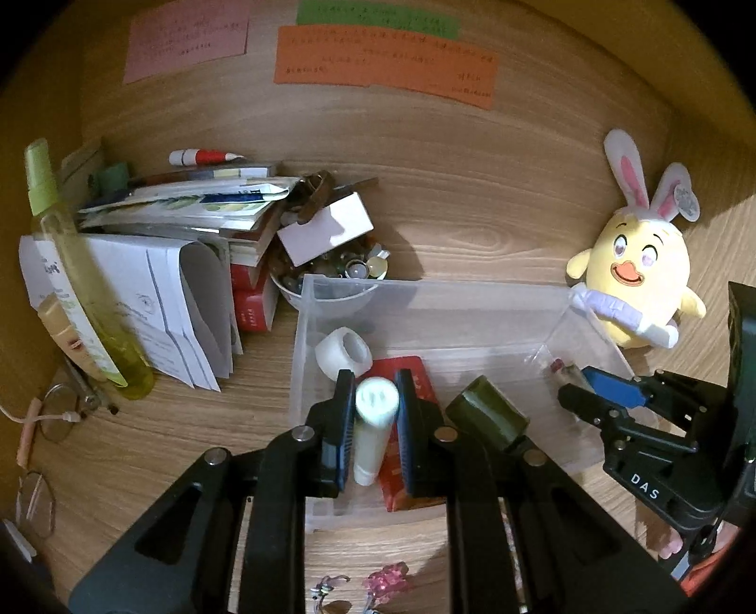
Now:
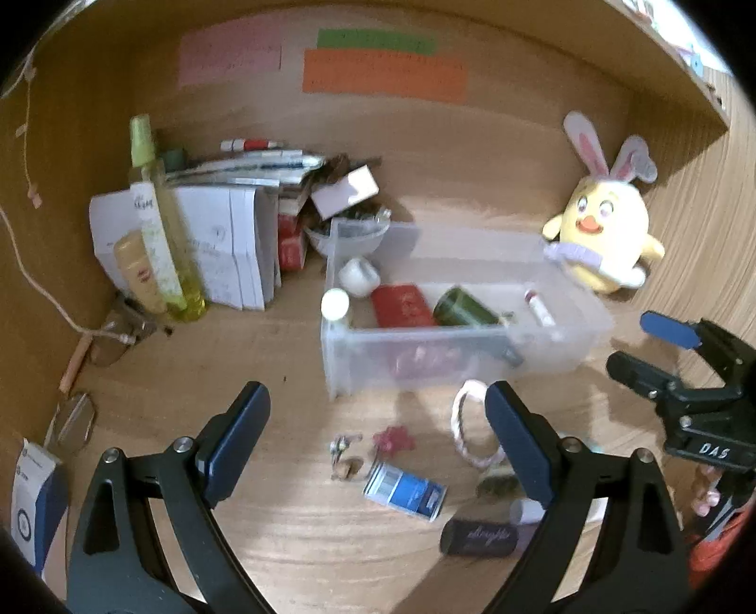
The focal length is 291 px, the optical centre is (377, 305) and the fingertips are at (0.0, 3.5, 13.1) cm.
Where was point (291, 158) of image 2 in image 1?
[246, 184]
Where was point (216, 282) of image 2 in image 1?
[159, 354]
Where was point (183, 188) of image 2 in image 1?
[97, 239]
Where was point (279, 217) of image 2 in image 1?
[232, 268]
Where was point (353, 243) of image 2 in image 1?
[334, 303]
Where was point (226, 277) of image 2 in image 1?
[168, 353]
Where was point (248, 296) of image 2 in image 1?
[197, 375]
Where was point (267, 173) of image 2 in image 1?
[210, 209]
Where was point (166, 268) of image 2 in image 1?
[93, 344]
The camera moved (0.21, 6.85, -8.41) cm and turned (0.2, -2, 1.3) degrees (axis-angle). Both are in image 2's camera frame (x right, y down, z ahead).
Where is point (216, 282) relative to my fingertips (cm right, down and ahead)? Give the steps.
In image 1: (159, 354)
Lens distortion: too large to triangulate
Depth by eye ≈ 27.3 cm
Right of the camera ≈ -17.0 cm
Down from the camera ≈ -2.5 cm
From the fingertips = (right, down, depth) − fingertips = (-17.0, -2.5, 27.3) − (0.0, 3.5, 13.1) = (-17.0, -6.0, 14.2) cm
Is that point where the fingertips would close? no
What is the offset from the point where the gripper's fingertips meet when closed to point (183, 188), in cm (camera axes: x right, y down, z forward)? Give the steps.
In image 1: (97, 239)
Lens distortion: too large to triangulate
Depth by eye ≈ 20.4 cm
Right of the camera ≈ -17.6 cm
Down from the camera ≈ -10.6 cm
From the fingertips = (right, down, depth) − fingertips = (-17.6, -10.6, 20.4) − (0.0, 3.5, 13.1) = (-17.6, -14.1, 7.3) cm
Is that point where the fingertips would close? no
